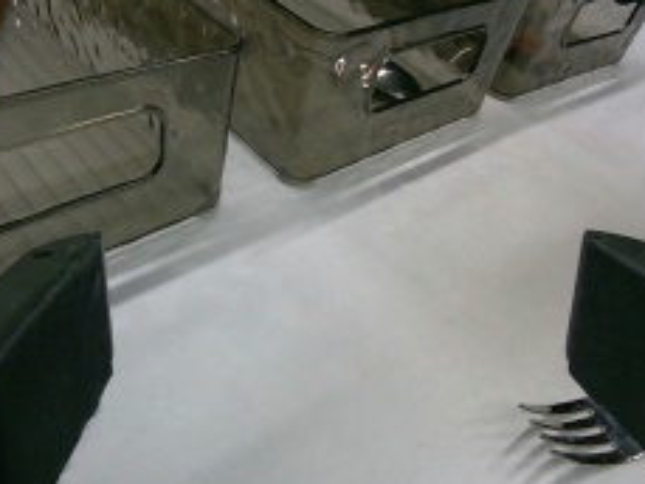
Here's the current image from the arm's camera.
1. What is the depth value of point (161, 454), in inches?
7.0
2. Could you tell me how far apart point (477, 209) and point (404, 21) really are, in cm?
9.7
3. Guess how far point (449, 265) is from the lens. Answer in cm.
26.4
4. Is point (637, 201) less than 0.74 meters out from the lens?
Yep.
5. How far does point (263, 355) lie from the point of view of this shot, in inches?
8.3
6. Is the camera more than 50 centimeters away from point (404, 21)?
Nope.
